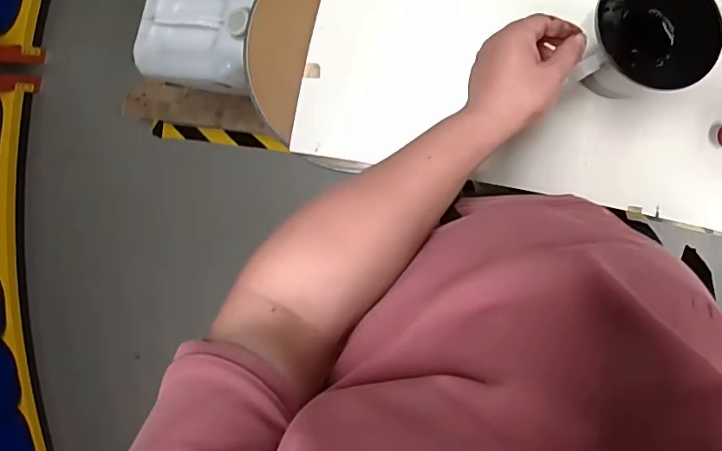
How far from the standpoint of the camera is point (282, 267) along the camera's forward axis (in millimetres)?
335

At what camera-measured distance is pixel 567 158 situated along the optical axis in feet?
2.136

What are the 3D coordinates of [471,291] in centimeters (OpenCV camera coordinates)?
(6.0, 3.6, 28.5)

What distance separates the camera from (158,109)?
145.1cm

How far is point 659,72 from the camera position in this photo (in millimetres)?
494

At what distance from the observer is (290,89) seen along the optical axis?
0.718 m

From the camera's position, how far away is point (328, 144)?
127.0 centimetres

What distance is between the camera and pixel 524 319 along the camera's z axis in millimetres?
258

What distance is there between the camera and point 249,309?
31.0cm

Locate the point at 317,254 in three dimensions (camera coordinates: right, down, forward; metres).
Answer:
(-0.028, 0.018, 0.342)

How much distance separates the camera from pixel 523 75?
41.4 cm

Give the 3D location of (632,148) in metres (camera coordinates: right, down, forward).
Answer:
(0.348, -0.108, 0.630)
